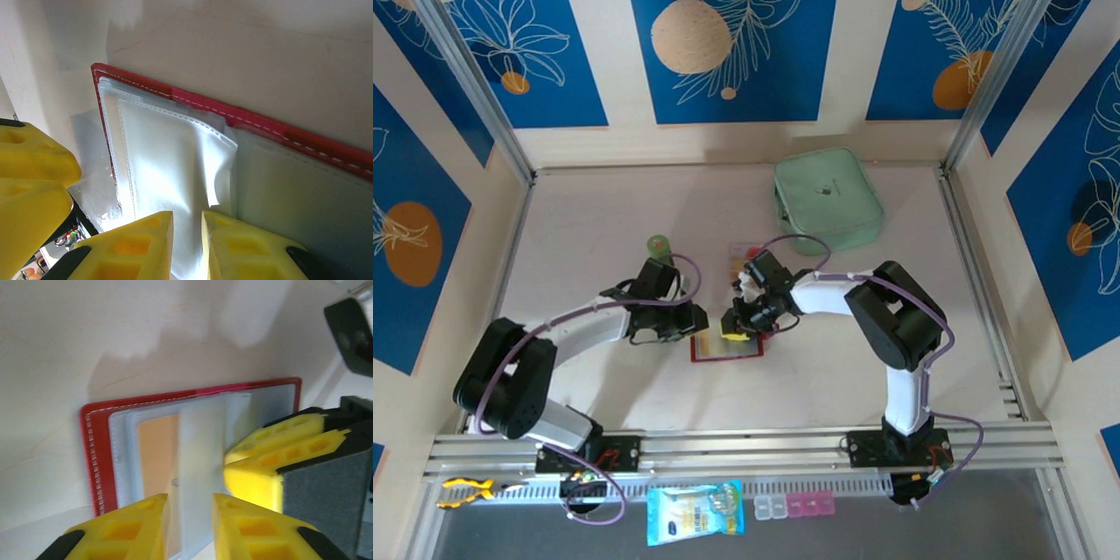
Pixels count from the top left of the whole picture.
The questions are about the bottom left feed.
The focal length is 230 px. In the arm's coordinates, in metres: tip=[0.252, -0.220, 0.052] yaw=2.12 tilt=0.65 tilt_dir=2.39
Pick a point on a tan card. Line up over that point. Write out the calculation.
Tan card: at (156, 454)
Going straight down, the gripper lands at: (156, 475)
Error right in the image: about 0.001 m
Error up in the image: about 0.012 m
Image right, in the arm's axes = (cos(yaw), sin(yaw)) = (cos(2.12), sin(2.12)) = (-0.522, 0.853)
Image up, in the arm's axes = (-sin(yaw), cos(yaw)) = (-0.853, -0.522)
Move = error right * image right + error up * image up = 0.001 * (-0.522, 0.853) + 0.012 * (-0.853, -0.522) = (-0.011, -0.005) m
New position = tip + move = (0.252, -0.220) + (-0.011, -0.005) = (0.241, -0.225) m
Distance to move = sqrt((-0.011)^2 + (-0.005)^2) = 0.012 m
Lined up before the move (within 0.02 m)? 0.012 < 0.02, so yes
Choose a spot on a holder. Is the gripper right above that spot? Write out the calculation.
Holder: at (87, 454)
Going straight down, the gripper lands at: (156, 475)
Error right in the image: about -0.029 m
Error up in the image: about 0.019 m
Image right, in the arm's axes = (cos(yaw), sin(yaw)) = (cos(2.12), sin(2.12)) = (-0.522, 0.853)
Image up, in the arm's axes = (-sin(yaw), cos(yaw)) = (-0.853, -0.522)
Move = error right * image right + error up * image up = -0.029 * (-0.522, 0.853) + 0.019 * (-0.853, -0.522) = (-0.001, -0.035) m
New position = tip + move = (0.252, -0.220) + (-0.001, -0.035) = (0.251, -0.255) m
Distance to move = sqrt((-0.001)^2 + (-0.035)^2) = 0.035 m
Lined up (within 0.02 m)? 0.035 >= 0.02, so no
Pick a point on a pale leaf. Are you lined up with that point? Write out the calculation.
Pale leaf: at (197, 454)
Going straight down, the gripper lands at: (156, 475)
Error right in the image: about 0.026 m
Error up in the image: about 0.005 m
Image right, in the arm's axes = (cos(yaw), sin(yaw)) = (cos(2.12), sin(2.12)) = (-0.522, 0.853)
Image up, in the arm's axes = (-sin(yaw), cos(yaw)) = (-0.853, -0.522)
Move = error right * image right + error up * image up = 0.026 * (-0.522, 0.853) + 0.005 * (-0.853, -0.522) = (-0.018, 0.020) m
New position = tip + move = (0.252, -0.220) + (-0.018, 0.020) = (0.234, -0.200) m
Distance to move = sqrt((-0.018)^2 + 0.020^2) = 0.027 m
Lined up (within 0.02 m)? 0.027 >= 0.02, so no
